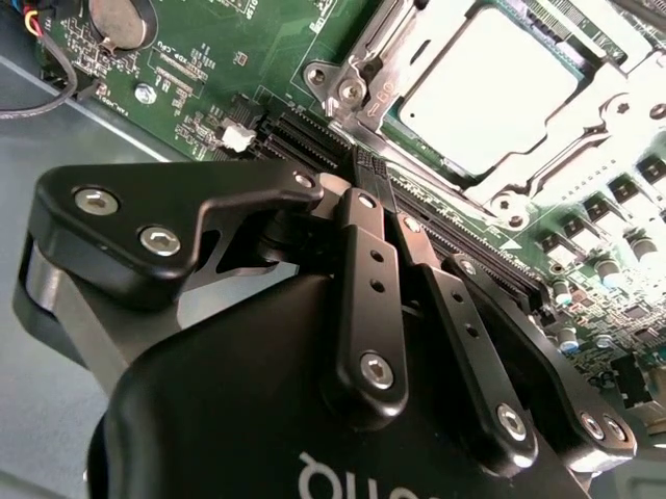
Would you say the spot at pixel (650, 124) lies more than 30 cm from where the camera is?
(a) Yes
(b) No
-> (b) No
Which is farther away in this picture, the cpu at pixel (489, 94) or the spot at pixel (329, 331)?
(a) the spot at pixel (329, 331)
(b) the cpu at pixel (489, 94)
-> (b) the cpu at pixel (489, 94)
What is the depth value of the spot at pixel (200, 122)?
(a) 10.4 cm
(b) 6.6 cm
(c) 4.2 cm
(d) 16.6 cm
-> (d) 16.6 cm
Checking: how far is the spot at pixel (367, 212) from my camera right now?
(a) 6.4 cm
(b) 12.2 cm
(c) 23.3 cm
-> (b) 12.2 cm
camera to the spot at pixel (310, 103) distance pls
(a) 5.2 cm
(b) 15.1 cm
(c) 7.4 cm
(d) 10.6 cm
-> (b) 15.1 cm
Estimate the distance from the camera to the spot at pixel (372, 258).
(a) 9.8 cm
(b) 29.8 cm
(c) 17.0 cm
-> (a) 9.8 cm
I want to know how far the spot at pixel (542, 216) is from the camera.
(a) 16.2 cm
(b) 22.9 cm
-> (a) 16.2 cm
